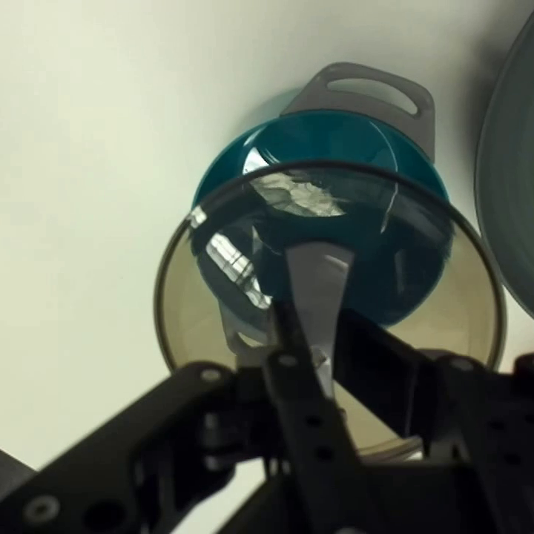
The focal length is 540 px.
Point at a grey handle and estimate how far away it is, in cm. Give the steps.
Position in the image: (316, 97)
Edges: (306, 84), (434, 124)
Span in the image = √((434 - 306)² + (124 - 84)²) = 134 px
Real span ≈ 5.2 cm
Distance = focal length × real span / span in the image = 540 × 5.2 / 134 = 21.0 cm
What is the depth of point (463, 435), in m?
0.093
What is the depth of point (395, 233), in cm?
17.1
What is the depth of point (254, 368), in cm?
13.5
